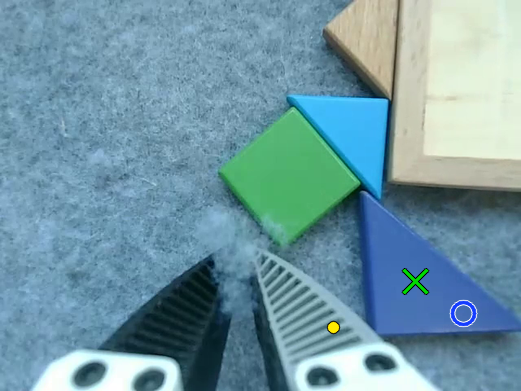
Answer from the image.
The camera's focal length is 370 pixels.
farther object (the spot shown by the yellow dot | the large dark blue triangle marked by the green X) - the large dark blue triangle marked by the green X
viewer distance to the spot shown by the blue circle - 11.3 cm
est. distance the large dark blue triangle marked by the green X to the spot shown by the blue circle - 1.7 cm
